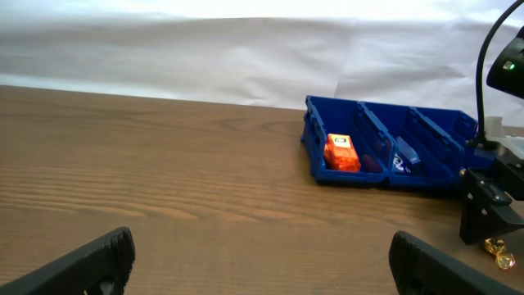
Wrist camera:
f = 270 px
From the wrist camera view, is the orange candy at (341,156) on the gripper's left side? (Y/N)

N

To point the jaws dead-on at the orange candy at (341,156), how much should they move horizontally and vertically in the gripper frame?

right: 0.106m / down: 0.109m

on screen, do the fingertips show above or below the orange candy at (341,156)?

below

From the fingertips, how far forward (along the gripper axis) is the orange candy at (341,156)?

0.278m

